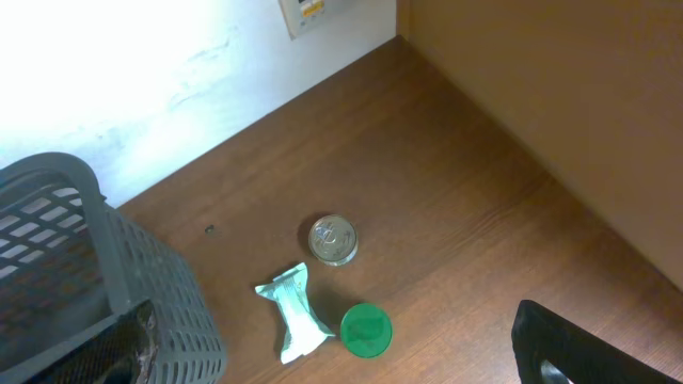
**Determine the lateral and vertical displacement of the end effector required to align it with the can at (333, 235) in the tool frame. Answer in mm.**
Left 10 mm / down 216 mm

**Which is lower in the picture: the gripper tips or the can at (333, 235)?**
The gripper tips

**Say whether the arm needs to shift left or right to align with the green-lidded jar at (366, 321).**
Right

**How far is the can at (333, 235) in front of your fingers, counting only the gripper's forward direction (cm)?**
About 39.1 cm

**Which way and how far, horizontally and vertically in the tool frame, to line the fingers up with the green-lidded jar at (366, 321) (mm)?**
Right 34 mm / down 261 mm

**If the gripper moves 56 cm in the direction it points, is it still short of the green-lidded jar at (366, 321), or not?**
No

